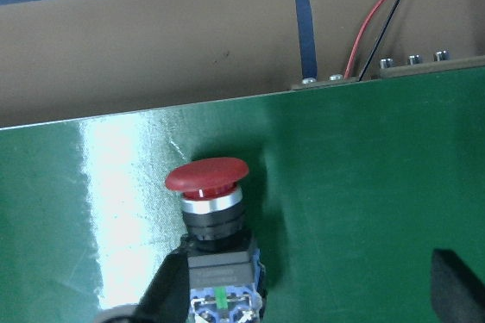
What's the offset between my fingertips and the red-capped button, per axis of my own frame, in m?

Travel 0.044 meters to the left, 0.025 meters up and 0.031 meters forward.

